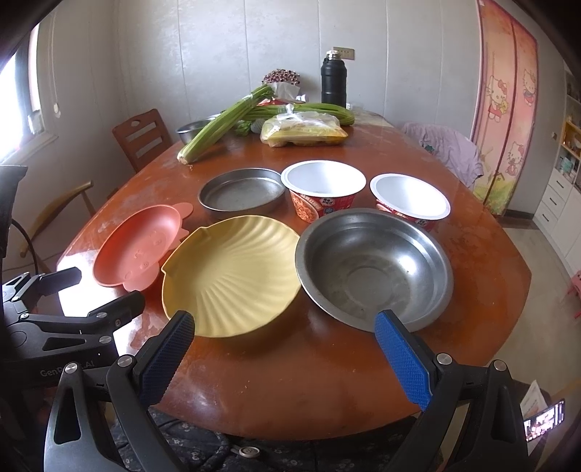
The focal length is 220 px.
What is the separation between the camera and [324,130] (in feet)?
1.590

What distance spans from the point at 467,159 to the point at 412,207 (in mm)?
1155

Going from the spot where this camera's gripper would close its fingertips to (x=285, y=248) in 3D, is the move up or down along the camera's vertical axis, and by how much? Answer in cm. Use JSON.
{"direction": "up", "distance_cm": 3.6}

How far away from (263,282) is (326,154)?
0.373 m

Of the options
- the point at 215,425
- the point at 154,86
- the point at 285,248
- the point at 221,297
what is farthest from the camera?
the point at 154,86

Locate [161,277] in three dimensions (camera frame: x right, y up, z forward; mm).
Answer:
(-142, -34, 226)

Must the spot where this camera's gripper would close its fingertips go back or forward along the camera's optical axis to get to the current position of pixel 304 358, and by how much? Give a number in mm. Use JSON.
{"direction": "forward", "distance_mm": 33}

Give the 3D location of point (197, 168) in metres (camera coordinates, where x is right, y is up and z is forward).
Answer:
(-0.202, 0.183, 0.460)

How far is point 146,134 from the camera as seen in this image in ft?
3.254

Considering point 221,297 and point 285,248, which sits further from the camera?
point 285,248

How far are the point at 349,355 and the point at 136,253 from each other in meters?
0.283

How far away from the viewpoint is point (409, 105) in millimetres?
1008

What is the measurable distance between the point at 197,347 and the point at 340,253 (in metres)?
0.165

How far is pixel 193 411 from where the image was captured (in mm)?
128

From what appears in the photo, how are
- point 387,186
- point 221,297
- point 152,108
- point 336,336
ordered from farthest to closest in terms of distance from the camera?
point 152,108, point 387,186, point 221,297, point 336,336

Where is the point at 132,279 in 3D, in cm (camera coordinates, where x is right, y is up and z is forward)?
(-16.0, -3.2, 19.2)

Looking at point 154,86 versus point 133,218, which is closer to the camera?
point 133,218

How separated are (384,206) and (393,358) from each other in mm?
191

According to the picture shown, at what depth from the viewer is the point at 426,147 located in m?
1.049

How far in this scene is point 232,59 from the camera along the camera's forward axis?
2.875 ft

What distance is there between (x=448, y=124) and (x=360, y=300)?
1582 millimetres

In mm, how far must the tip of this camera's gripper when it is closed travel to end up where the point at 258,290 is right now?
83

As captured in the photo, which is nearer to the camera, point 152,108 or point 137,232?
point 137,232

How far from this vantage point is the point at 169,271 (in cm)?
20.4

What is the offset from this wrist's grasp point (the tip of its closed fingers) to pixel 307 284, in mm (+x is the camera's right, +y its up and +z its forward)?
(14, 10, 34)

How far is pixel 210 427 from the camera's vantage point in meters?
0.120

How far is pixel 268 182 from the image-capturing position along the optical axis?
36.7 centimetres
